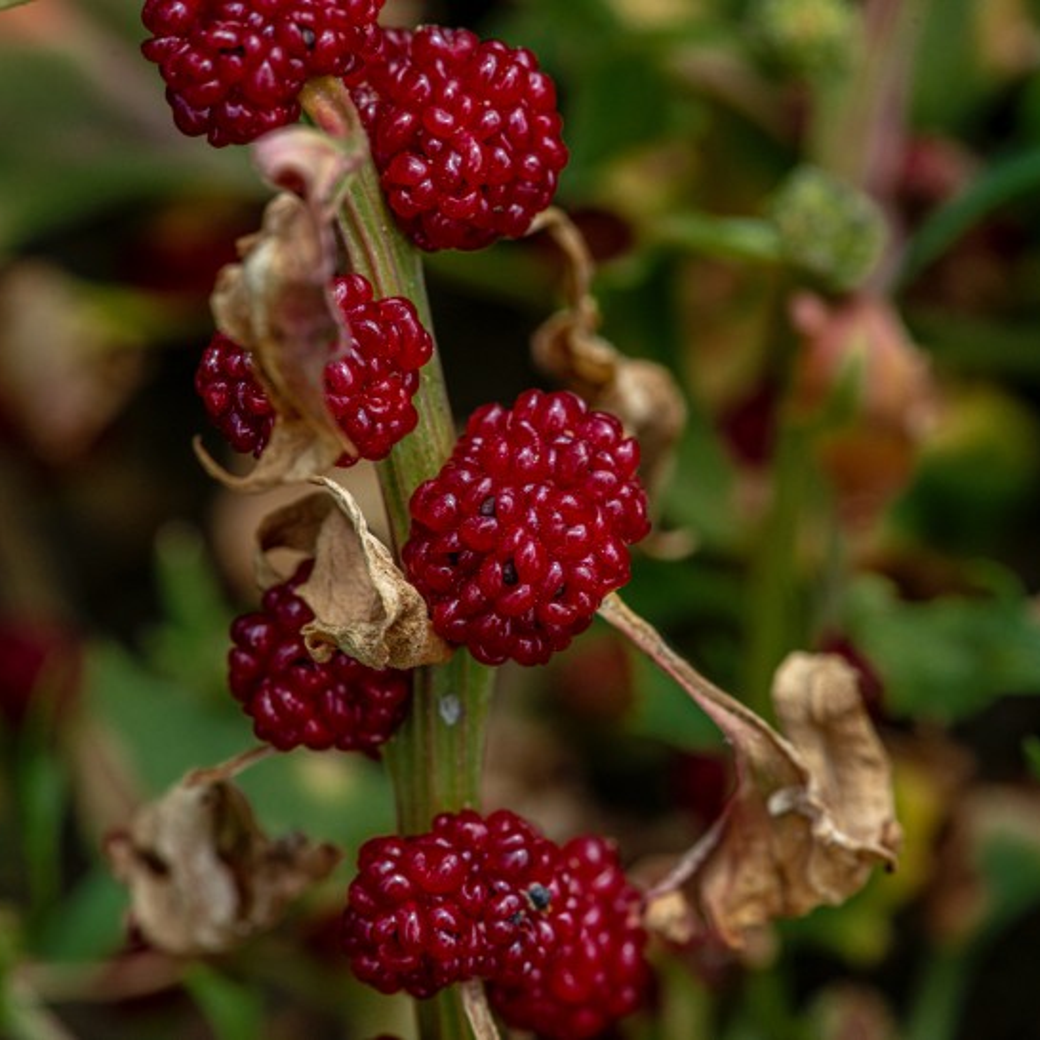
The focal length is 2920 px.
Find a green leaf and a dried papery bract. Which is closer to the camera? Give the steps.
Green leaf: pixel (968, 652), depth ≈ 22.2 cm
Dried papery bract: pixel (780, 799), depth ≈ 16.8 cm
Comparison: 16.8 < 22.2
Answer: dried papery bract
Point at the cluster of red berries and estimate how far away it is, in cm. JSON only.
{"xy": [501, 920], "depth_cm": 16.1}
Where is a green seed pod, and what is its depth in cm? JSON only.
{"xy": [827, 229], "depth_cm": 22.2}
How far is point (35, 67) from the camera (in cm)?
29.4
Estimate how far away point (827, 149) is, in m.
0.240
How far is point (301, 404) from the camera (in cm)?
14.3
